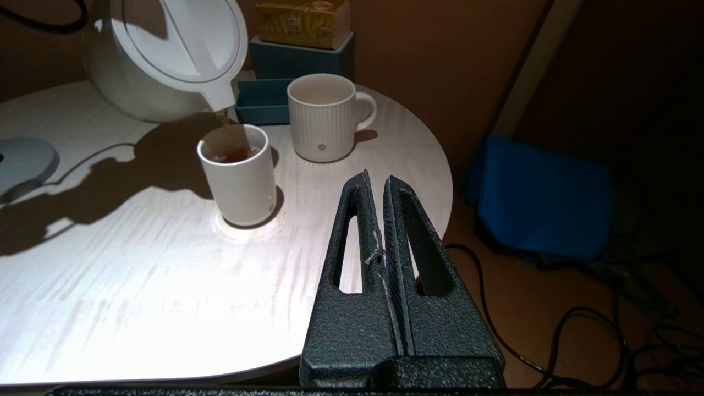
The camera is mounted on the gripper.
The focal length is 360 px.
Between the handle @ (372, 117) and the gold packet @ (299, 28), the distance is two hundred one millimetres.
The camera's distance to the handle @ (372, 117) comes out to five hundred three millimetres.
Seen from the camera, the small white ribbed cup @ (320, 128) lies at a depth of four hundred fifty-six millimetres.
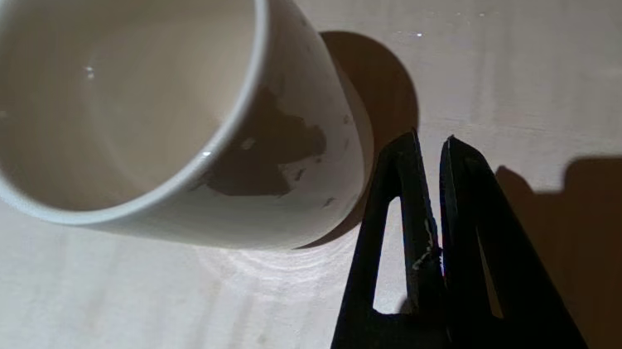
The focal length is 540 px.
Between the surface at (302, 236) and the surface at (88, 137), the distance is sixty-three millimetres.
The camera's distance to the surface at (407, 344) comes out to seventy-nine millimetres.
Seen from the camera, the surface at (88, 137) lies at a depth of one hundred fifty-one millimetres.
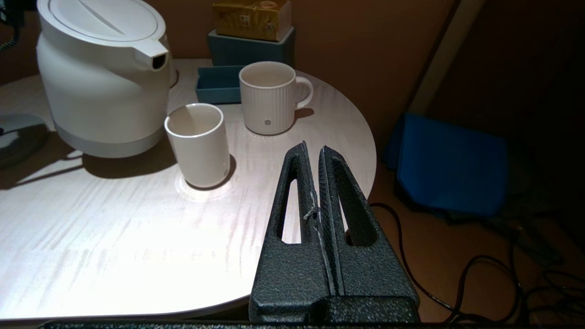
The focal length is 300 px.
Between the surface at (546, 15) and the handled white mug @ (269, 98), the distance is six hundred nine millimetres.
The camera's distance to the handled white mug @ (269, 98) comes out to four hundred forty-four millimetres.
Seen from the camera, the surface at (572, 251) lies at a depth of six hundred forty-five millimetres.
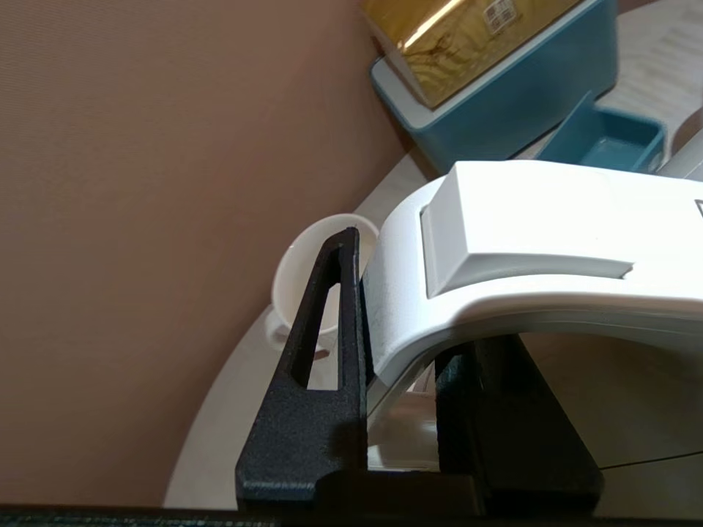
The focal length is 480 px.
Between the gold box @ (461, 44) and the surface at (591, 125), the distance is one hundred nineteen millimetres.
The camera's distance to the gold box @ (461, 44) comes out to three hundred twenty-four millimetres.
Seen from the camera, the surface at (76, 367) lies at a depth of three hundred ninety-nine millimetres.
